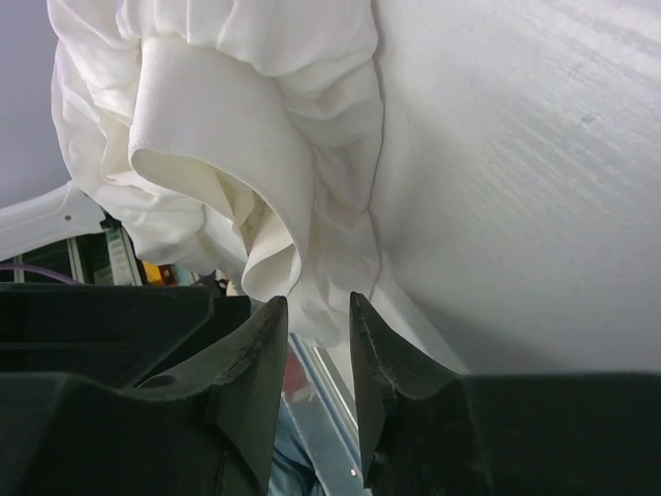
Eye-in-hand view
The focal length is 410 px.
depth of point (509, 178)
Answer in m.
0.083 m
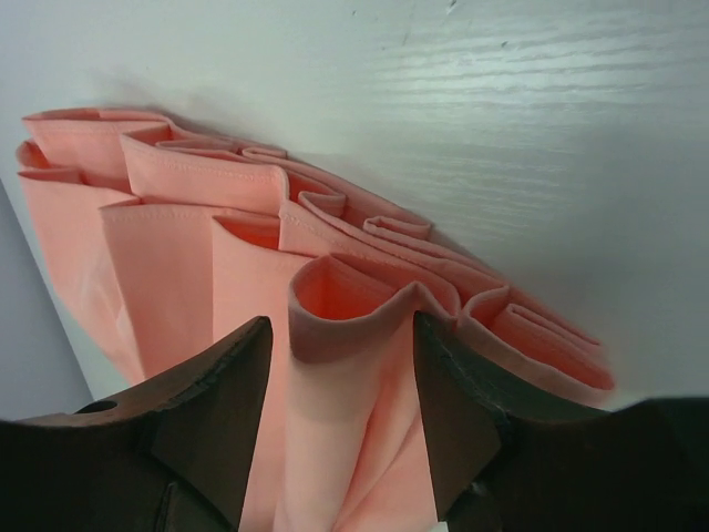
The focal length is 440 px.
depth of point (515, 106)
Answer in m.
0.115 m
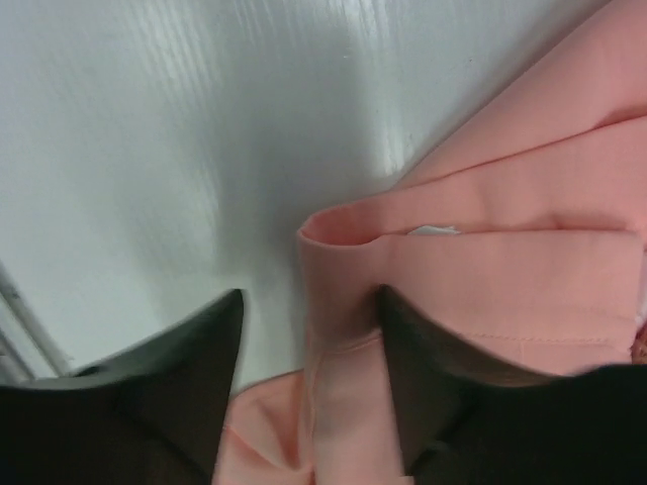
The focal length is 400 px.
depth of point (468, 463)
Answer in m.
0.064 m
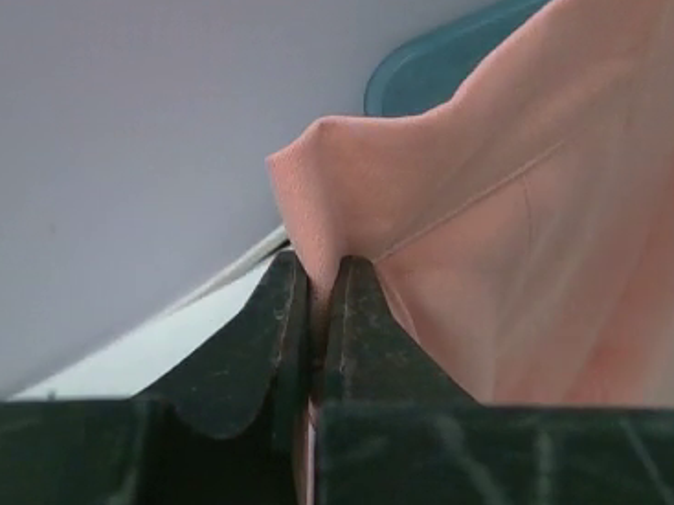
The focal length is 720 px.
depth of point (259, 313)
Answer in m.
0.110 m
